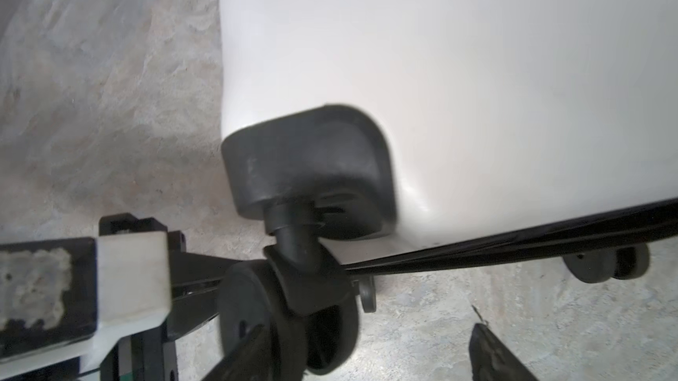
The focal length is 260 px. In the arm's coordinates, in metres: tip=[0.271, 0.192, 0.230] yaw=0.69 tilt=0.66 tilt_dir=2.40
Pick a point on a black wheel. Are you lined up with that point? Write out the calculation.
Black wheel: at (367, 293)
Where the gripper would land if lowered vertically: (365, 323)
Offset right in the picture ≈ -0.014 m
Offset up in the picture ≈ -0.022 m (as if seen from straight overhead; perspective puts the point's pixel above the landing spot)
Picture right, in the arm's axes = (cos(yaw), sin(yaw)) = (cos(0.69), sin(0.69)) = (0.771, 0.637)
Picture up, in the arm's axes = (-sin(yaw), cos(yaw)) = (-0.637, 0.771)
Move = offset right * picture right + offset up * picture up = -0.014 * (0.771, 0.637) + (-0.022) * (-0.637, 0.771) = (0.003, -0.026) m
Target = tip + move = (0.271, 0.192) + (0.003, -0.026) = (0.274, 0.166) m
Length of the move = sqrt(0.003^2 + (-0.026)^2) = 0.026 m
Lined up (within 0.02 m)? 0.026 >= 0.02, so no
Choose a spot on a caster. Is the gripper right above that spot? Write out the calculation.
Caster: at (624, 264)
Where the gripper would land if lowered vertically: (365, 323)
Offset right in the picture ≈ 0.238 m
Offset up in the picture ≈ 0.014 m
Picture right, in the arm's axes = (cos(yaw), sin(yaw)) = (cos(0.69), sin(0.69)) = (0.771, 0.637)
Picture up, in the arm's axes = (-sin(yaw), cos(yaw)) = (-0.637, 0.771)
Move = offset right * picture right + offset up * picture up = 0.238 * (0.771, 0.637) + 0.014 * (-0.637, 0.771) = (0.175, 0.162) m
Target = tip + move = (0.271, 0.192) + (0.175, 0.162) = (0.446, 0.354) m
Length of the move = sqrt(0.175^2 + 0.162^2) = 0.238 m
Lined up (within 0.02 m)? 0.238 >= 0.02, so no
